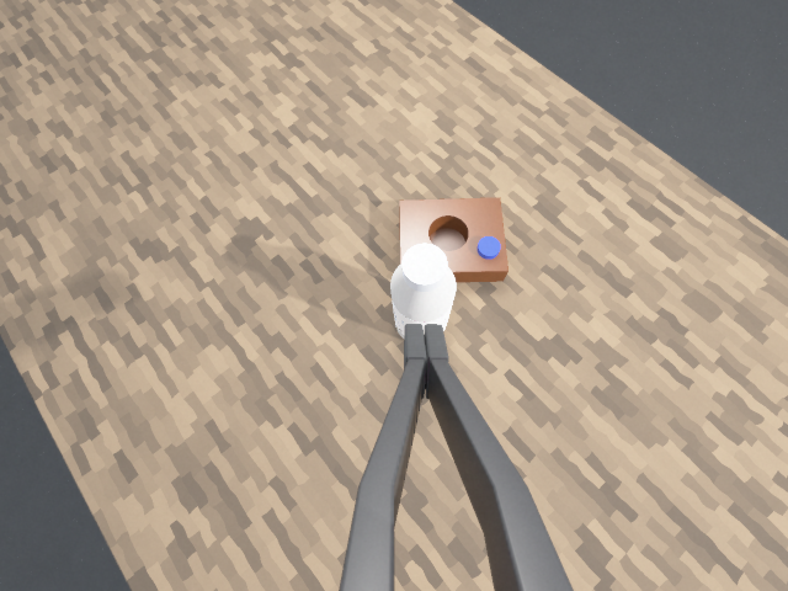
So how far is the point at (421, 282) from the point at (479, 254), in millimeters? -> 135mm
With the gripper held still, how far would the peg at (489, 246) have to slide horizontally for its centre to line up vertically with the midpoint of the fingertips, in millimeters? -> 147mm
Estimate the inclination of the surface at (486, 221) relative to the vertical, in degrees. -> 90 deg
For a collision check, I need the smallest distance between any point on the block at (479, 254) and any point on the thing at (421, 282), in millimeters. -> 13mm
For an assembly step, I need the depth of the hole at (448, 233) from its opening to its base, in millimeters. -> 24mm
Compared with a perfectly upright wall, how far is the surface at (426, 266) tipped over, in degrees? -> 90 deg
